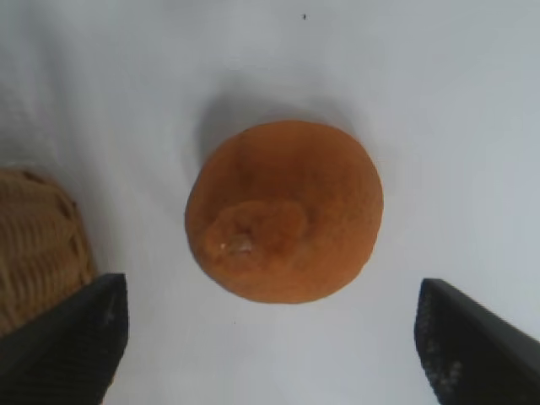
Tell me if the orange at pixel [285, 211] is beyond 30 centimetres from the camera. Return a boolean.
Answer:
False
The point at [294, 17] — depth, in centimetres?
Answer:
20.3 centimetres.
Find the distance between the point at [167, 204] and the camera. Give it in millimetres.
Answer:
236 millimetres.
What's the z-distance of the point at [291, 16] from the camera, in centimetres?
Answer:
20.4 centimetres.
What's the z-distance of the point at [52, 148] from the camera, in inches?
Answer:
9.8 inches.
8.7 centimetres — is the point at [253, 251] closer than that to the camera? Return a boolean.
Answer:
False
